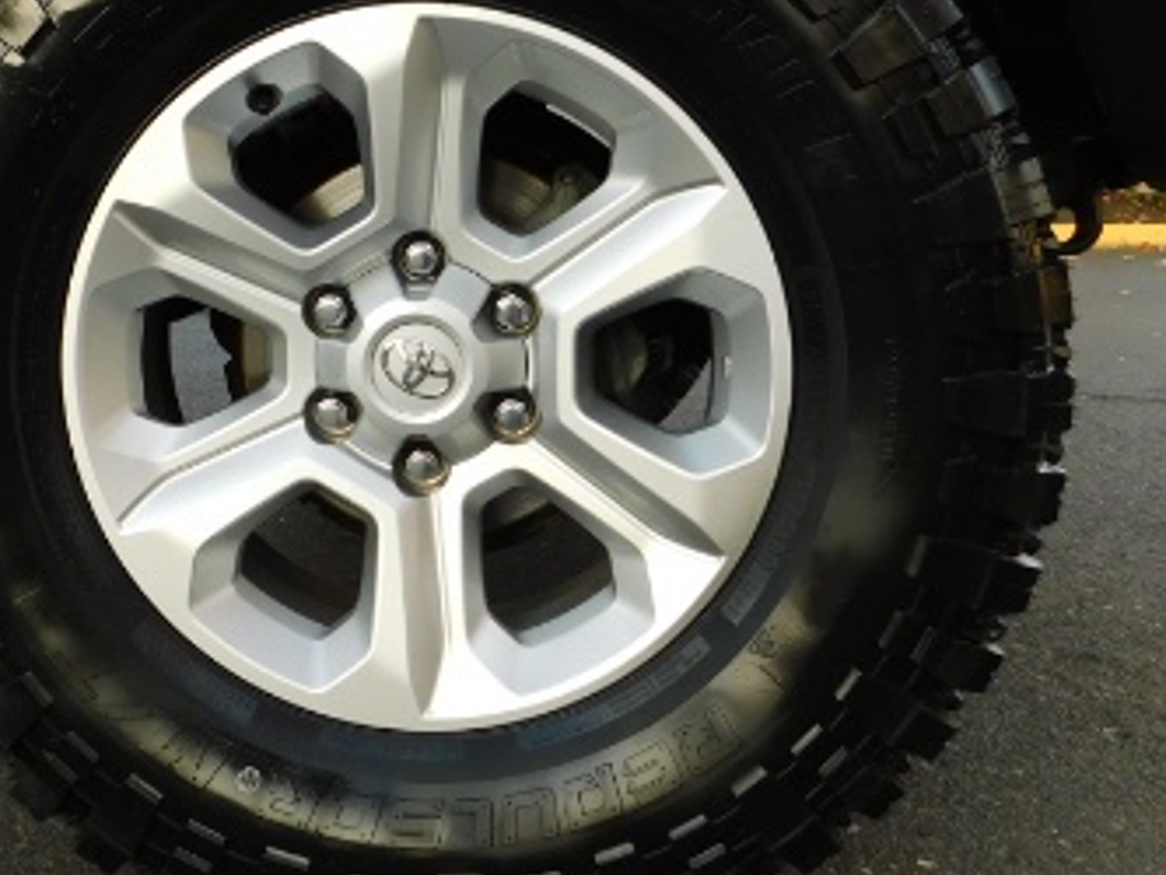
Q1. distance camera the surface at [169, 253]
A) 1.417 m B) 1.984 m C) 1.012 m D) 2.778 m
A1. A

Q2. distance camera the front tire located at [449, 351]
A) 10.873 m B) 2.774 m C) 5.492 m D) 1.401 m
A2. D

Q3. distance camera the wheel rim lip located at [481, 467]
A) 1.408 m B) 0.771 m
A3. A

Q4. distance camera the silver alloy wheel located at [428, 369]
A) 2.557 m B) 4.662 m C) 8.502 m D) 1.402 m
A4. D

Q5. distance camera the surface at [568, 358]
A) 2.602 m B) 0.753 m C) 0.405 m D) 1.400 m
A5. D

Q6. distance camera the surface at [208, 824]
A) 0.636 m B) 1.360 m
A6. B

